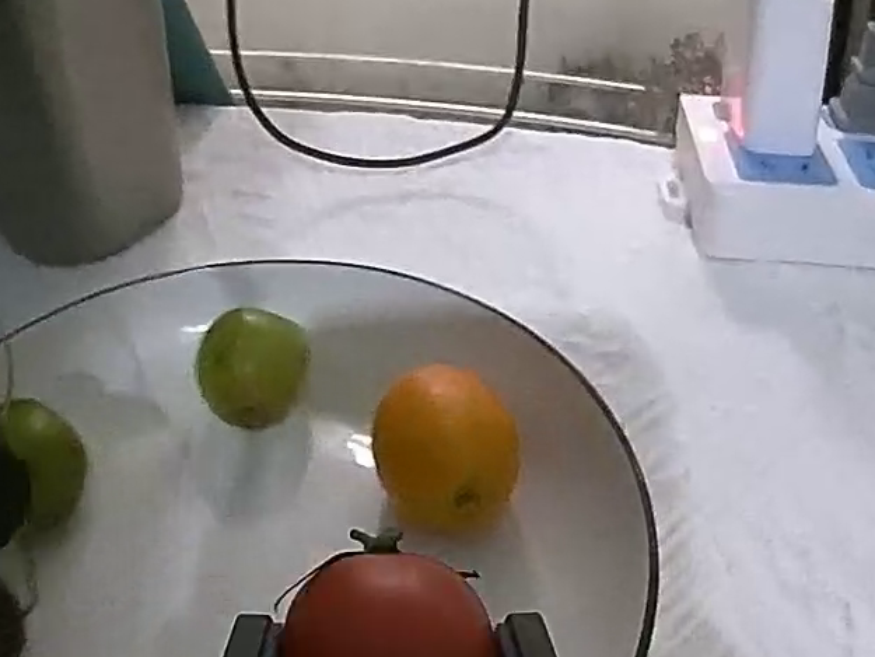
Horizontally in the photo, is the path from the white bowl at (199, 516) to the orange at (448, 447) to the right or to the left?

right

Is the orange at (448, 447) too wide for the fingers, given they open to 7 centimetres? (yes/no)

No

